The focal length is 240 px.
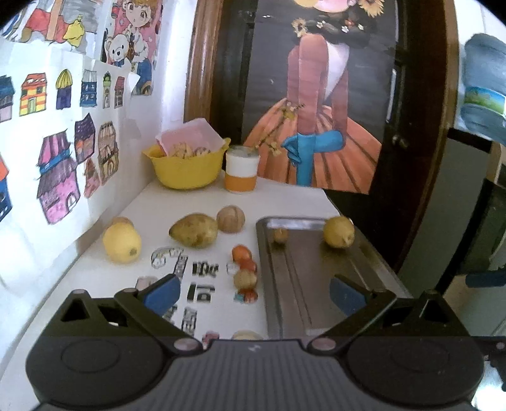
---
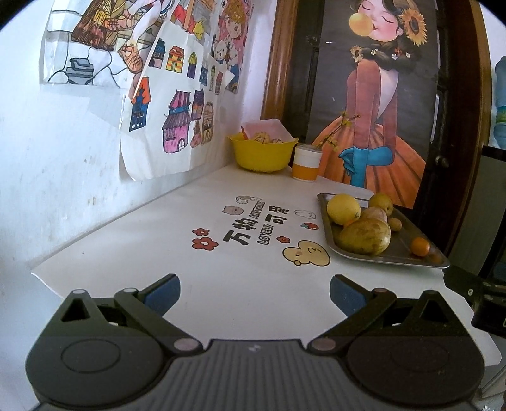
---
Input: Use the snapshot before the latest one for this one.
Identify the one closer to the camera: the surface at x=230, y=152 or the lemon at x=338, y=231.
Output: Of the surface at x=230, y=152 and the lemon at x=338, y=231, the one in front from the camera's view is the lemon at x=338, y=231.
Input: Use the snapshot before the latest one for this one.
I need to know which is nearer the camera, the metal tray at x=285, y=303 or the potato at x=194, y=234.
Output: Of the potato at x=194, y=234 and the metal tray at x=285, y=303, the one nearer the lens is the metal tray.
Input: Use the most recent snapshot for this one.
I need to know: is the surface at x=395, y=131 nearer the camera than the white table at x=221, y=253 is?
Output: No
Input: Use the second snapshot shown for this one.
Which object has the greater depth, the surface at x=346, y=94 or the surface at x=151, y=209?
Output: Of the surface at x=346, y=94 and the surface at x=151, y=209, the more remote from the camera is the surface at x=346, y=94.
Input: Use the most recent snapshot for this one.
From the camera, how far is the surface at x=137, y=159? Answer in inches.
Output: The image puts the surface at x=137, y=159 at a depth of 11.6 in.
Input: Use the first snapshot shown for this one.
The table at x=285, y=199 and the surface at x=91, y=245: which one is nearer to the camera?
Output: Looking at the table at x=285, y=199 and the surface at x=91, y=245, what sits nearer the lens is the surface at x=91, y=245.
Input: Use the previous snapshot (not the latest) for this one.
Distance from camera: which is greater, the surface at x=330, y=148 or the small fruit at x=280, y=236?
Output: Of the surface at x=330, y=148 and the small fruit at x=280, y=236, the more distant from the viewpoint is the surface at x=330, y=148.
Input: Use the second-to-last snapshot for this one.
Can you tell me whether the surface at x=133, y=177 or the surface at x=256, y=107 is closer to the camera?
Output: From the camera's viewpoint, the closer of the surface at x=133, y=177 and the surface at x=256, y=107 is the surface at x=133, y=177.
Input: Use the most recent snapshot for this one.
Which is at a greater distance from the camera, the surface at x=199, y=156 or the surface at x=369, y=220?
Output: Seen from the camera, of the surface at x=199, y=156 and the surface at x=369, y=220 the further one is the surface at x=199, y=156.
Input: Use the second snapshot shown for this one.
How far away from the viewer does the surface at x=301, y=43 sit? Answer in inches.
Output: Measured from the camera, the surface at x=301, y=43 is 31.9 in away.
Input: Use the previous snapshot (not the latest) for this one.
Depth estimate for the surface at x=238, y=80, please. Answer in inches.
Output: The distance between the lens and the surface at x=238, y=80 is 29.7 in.
